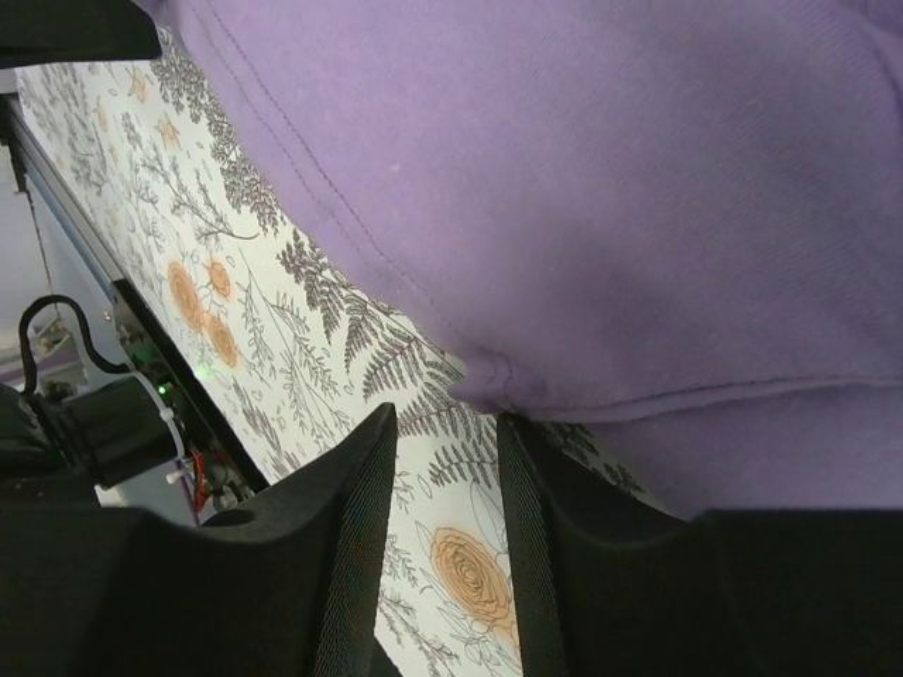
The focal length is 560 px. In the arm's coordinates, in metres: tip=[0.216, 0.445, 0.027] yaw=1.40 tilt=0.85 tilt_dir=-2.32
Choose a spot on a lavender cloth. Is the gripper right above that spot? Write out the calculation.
Lavender cloth: at (631, 203)
Where the gripper would land: (462, 407)
Offset right in the picture ≈ 0.047 m
Offset up in the picture ≈ 0.064 m
Picture right, in the arm's axes = (cos(yaw), sin(yaw)) = (cos(1.40), sin(1.40)) = (0.170, 0.985)
Picture up, in the arm's axes = (-sin(yaw), cos(yaw)) = (-0.985, 0.170)
Move = offset right × picture right + offset up × picture up = 0.047 × (0.170, 0.985) + 0.064 × (-0.985, 0.170) = (-0.055, 0.057) m
New position = tip + move = (0.216, 0.445) + (-0.055, 0.057) = (0.161, 0.502) m
Length of the move = √((-0.055)² + 0.057²) = 0.079 m
Lined up (within 0.02 m)? 0.079 ≥ 0.02, so no
